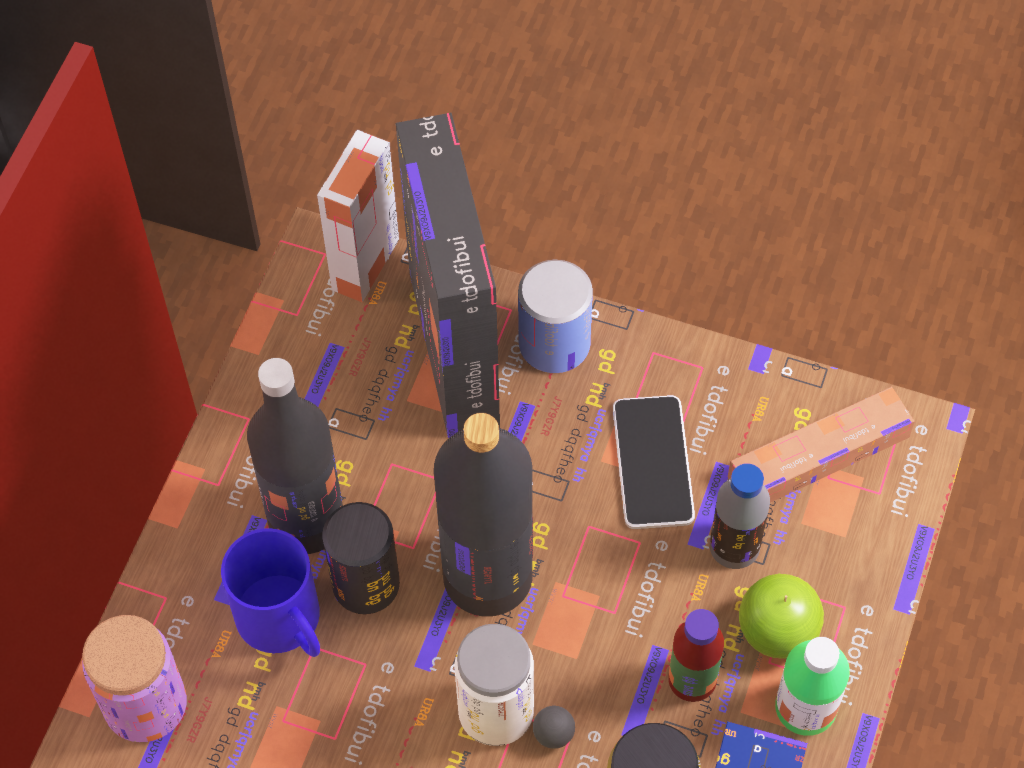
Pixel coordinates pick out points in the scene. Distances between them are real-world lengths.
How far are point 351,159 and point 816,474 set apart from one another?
556mm

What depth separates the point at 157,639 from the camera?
79.32 inches

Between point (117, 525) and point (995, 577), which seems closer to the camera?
point (117, 525)

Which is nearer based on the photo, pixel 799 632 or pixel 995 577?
pixel 799 632

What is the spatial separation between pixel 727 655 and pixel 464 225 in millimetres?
486

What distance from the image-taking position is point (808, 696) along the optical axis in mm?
2023

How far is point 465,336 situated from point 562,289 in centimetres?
16.5

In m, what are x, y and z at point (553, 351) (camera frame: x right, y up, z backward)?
(0.042, 0.033, -2.250)

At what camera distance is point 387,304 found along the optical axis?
91.99 inches

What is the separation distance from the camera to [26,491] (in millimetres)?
2470

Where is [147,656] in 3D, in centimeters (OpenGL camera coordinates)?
(-32.7, -24.5, -200.7)

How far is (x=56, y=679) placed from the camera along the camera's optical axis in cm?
275.4

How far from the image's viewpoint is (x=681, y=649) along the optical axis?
204.0cm

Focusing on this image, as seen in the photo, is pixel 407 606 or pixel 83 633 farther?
pixel 83 633

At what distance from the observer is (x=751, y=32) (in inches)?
143.38

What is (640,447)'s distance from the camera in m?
2.244

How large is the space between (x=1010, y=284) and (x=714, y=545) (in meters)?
1.393
